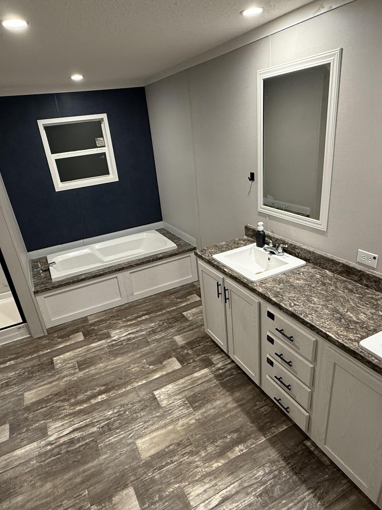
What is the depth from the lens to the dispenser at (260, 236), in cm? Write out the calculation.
Opposite edges: (260, 221), (260, 247)
Real size across the line of sight ≈ 20.6 cm
Size in pixels = 247 − 221 = 26 px
Focal length ≈ 320 px
Distance from the camera = focal length × real size / size in pixels = 320 × 20.6 / 26 = 253.5 cm
